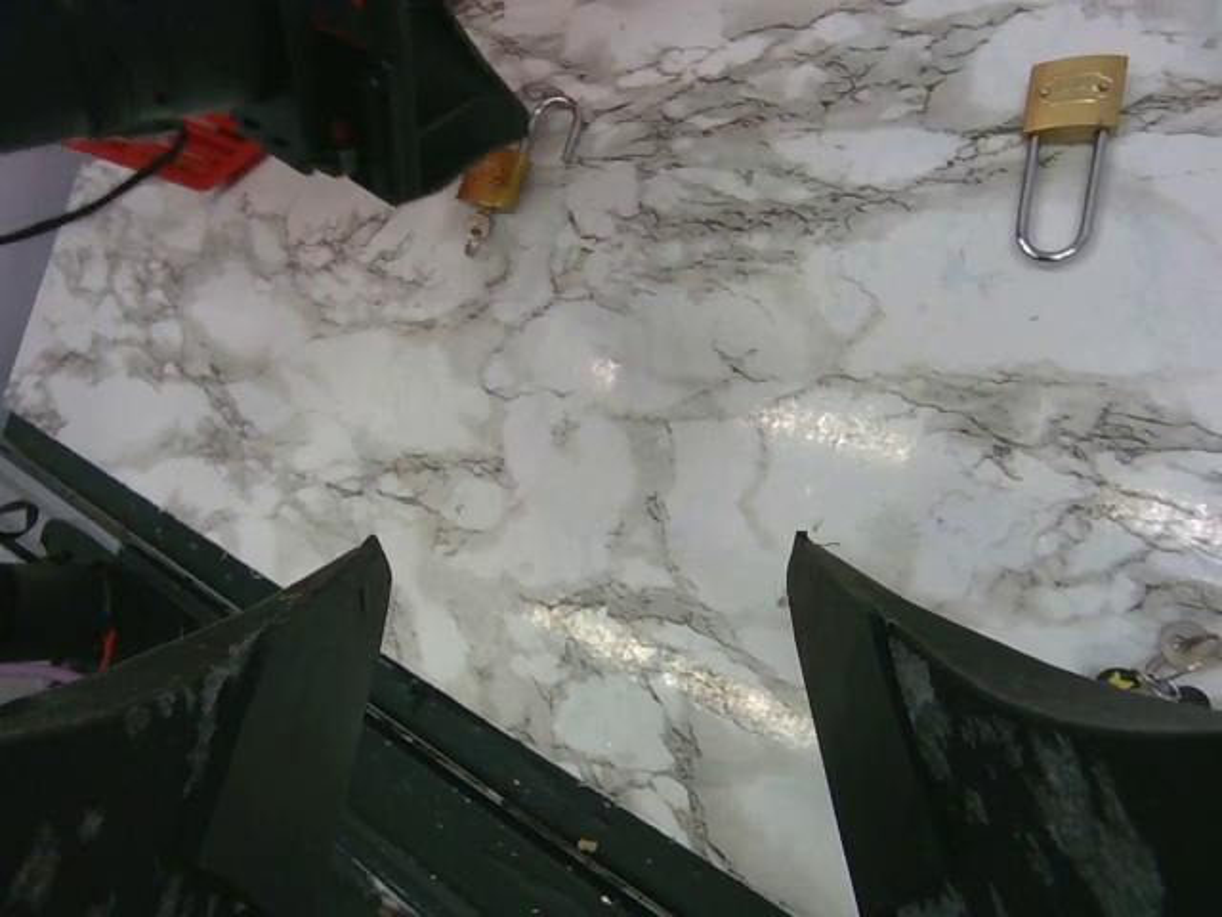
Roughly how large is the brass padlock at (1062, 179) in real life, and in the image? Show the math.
Real size ≈ 7.1 cm
Endpoints: (1051, 260), (1080, 58)
Size in the image = √((1080 - 1051)² + (260 - 58)²) = 204 px
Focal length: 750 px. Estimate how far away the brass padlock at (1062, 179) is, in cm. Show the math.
Distance = focal length × real size / size in the image = 750 × 7.1 / 204 = 26.1 cm
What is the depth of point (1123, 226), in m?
0.258
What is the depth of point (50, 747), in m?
0.061
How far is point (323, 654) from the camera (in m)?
0.116
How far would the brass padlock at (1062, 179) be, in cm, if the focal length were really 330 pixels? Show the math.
Distance = focal length × real size / size in the image = 330 × 7.1 / 204 = 11.5 cm
